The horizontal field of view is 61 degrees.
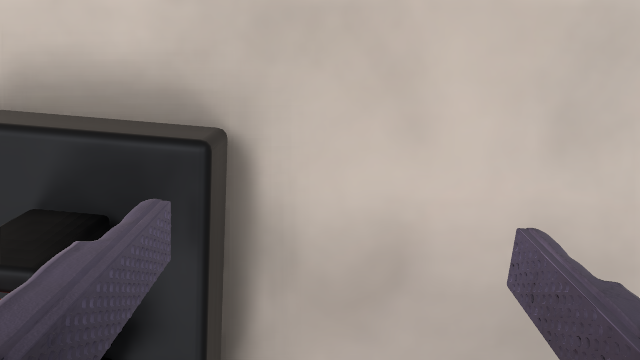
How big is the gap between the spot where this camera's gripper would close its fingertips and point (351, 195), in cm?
6.6

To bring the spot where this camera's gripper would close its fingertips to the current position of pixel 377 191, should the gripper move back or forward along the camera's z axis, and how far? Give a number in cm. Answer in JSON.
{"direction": "forward", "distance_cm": 6.2}

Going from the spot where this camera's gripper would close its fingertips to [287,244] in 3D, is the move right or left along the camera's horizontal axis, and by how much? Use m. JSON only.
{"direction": "left", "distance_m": 0.025}

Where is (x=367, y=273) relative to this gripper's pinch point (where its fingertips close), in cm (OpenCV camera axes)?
(1.6, 2.4, 7.4)

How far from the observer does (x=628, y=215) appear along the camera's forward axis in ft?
0.872

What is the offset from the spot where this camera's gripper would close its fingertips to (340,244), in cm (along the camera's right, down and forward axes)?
(0.2, 0.9, 7.0)

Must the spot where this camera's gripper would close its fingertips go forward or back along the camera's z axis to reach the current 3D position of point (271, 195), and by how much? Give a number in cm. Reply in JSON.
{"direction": "forward", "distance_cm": 6.5}

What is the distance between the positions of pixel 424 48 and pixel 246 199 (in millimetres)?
113

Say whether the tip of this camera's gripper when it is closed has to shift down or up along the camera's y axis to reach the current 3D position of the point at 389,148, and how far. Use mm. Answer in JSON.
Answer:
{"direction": "up", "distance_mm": 39}

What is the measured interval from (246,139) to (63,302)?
0.150 m

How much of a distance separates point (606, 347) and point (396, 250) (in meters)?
0.144

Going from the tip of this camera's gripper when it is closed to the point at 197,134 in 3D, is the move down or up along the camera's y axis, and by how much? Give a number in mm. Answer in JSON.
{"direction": "up", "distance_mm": 44}

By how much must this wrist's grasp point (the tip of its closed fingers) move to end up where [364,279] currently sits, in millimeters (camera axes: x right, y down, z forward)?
(15, 27, 75)

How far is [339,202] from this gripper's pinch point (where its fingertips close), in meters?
0.066

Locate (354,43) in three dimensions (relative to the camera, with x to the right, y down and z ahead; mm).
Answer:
(16, -63, 251)

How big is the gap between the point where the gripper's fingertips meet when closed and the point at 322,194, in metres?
0.067

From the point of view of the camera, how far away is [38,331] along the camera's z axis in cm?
11.3

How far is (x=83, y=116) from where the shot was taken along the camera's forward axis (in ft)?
0.875

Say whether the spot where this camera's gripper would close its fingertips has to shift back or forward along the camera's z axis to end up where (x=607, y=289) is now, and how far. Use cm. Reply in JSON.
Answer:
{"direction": "back", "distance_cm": 5.3}

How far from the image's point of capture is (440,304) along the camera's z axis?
0.283m
